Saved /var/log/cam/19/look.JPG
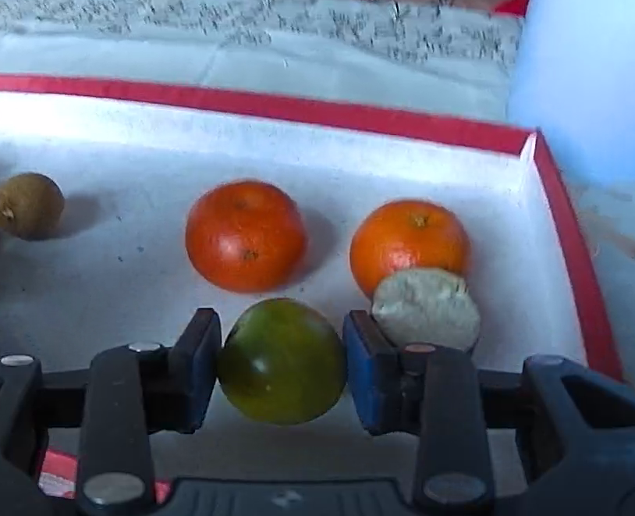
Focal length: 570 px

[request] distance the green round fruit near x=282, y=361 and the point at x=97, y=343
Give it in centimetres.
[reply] 9.2 cm
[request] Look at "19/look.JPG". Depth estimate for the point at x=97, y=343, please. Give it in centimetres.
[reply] 18.9 cm
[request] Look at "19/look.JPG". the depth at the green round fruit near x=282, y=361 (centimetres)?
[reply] 12.7 cm
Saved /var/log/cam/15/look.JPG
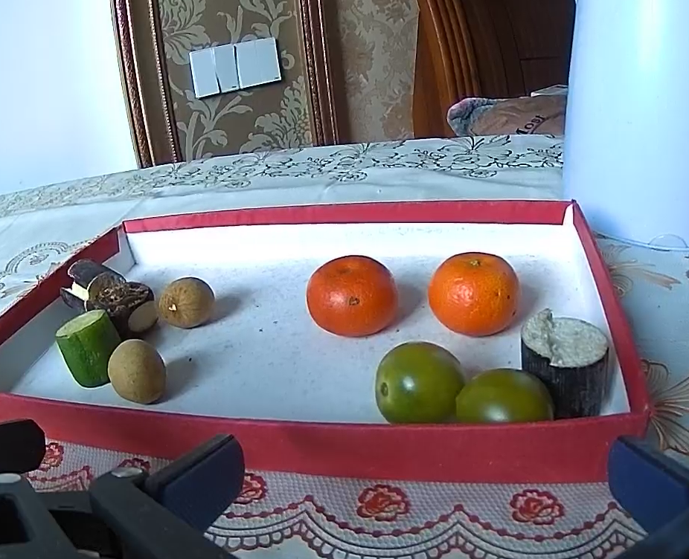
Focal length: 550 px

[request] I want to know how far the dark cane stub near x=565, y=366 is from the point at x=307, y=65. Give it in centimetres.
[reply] 100.4 cm
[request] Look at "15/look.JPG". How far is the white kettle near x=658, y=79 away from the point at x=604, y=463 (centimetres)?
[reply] 25.2 cm
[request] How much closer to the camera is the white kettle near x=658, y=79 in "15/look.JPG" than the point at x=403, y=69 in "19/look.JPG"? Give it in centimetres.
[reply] 10.0 cm
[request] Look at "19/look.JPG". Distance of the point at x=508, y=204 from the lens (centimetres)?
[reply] 26.0 cm
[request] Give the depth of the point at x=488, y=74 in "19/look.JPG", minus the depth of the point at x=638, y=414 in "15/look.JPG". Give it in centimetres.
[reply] 24.5 cm
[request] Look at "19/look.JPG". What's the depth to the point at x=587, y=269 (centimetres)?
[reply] 18.3 cm
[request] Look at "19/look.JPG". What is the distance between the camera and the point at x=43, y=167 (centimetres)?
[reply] 26.5 cm
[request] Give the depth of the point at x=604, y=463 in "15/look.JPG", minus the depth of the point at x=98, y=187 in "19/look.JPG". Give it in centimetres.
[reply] -9.5 cm
